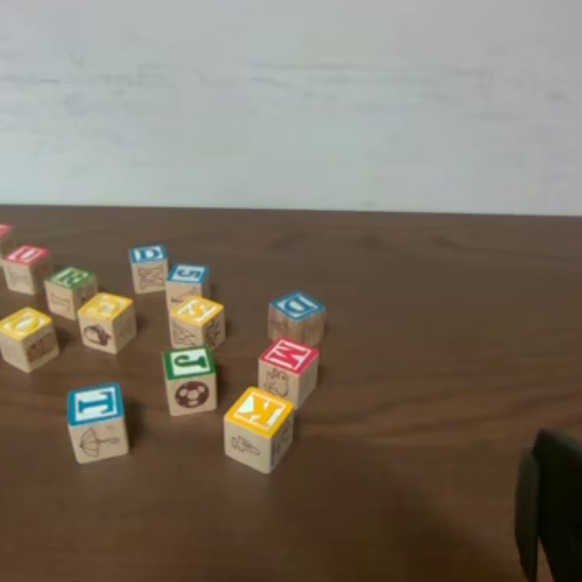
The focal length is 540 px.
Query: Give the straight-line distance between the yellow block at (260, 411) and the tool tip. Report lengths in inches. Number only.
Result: 8.1
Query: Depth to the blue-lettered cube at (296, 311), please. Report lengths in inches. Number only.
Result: 15.0
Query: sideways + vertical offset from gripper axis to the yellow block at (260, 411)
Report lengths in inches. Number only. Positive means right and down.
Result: (0.3, 4.4)
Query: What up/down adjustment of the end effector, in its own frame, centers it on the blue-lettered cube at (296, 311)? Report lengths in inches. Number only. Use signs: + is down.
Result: 3.9
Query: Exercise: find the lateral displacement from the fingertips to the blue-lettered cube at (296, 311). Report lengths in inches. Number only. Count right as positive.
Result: 1.3
